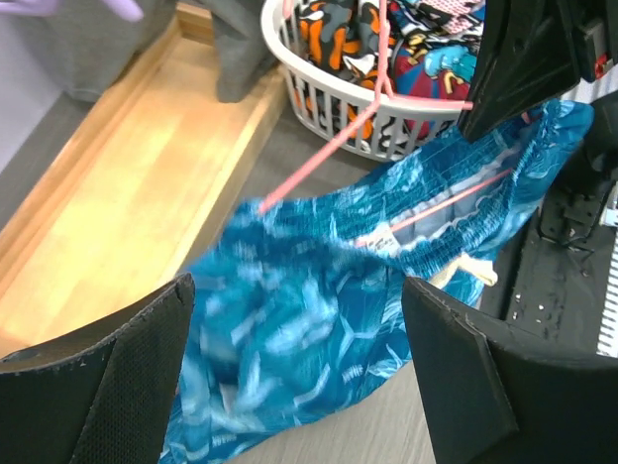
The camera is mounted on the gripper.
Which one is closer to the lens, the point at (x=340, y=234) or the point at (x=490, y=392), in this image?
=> point at (x=490, y=392)
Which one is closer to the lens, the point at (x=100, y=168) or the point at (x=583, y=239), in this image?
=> point at (x=583, y=239)
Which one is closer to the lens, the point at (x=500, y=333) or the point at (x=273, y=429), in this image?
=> point at (x=500, y=333)
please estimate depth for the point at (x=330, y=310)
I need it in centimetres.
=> 33.9
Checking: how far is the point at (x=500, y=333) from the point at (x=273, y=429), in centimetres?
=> 33.9
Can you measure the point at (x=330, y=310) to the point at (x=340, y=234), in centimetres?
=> 7.1
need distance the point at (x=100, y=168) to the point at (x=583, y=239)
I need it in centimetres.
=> 67.0
